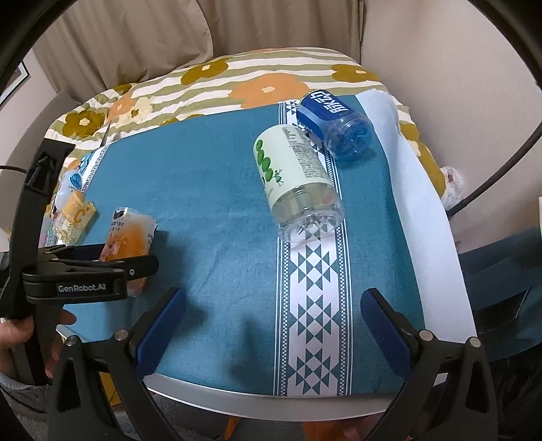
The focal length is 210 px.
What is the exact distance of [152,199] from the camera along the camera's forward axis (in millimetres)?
255

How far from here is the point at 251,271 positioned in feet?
0.659

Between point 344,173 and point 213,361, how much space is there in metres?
0.252

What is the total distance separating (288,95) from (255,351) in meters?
0.740

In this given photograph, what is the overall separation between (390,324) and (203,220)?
21.1cm

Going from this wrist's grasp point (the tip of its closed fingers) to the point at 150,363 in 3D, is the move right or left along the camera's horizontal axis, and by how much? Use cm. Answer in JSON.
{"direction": "left", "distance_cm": 5.0}

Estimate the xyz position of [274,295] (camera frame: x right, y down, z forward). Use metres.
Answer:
(0.002, 0.059, 0.189)

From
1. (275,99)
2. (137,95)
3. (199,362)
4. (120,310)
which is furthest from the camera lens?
(137,95)

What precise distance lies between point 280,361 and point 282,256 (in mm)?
101

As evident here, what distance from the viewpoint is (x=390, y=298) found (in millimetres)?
171

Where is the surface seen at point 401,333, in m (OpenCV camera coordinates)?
(0.053, 0.042, 0.066)

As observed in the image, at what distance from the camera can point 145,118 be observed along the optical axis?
71.8 centimetres

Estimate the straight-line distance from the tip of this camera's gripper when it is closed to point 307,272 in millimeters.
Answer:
73

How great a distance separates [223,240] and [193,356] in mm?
127

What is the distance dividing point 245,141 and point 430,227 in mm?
254

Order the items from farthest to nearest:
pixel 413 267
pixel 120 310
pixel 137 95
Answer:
pixel 137 95
pixel 120 310
pixel 413 267

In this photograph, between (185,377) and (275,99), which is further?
(275,99)

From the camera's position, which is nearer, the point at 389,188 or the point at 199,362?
the point at 199,362

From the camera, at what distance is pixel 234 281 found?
199mm

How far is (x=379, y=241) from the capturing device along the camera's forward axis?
19.5cm

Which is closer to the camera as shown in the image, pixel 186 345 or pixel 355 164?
pixel 186 345

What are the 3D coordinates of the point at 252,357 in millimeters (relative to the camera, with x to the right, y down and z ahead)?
(-18, 115, 166)

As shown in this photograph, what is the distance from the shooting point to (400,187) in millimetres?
175

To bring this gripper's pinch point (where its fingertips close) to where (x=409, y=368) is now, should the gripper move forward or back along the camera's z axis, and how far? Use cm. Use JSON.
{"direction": "back", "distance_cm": 7.5}

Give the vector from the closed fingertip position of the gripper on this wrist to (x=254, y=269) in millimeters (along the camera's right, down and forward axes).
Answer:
(-18, 0, 72)

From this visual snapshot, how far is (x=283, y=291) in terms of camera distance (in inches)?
7.46

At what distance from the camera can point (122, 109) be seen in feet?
2.626
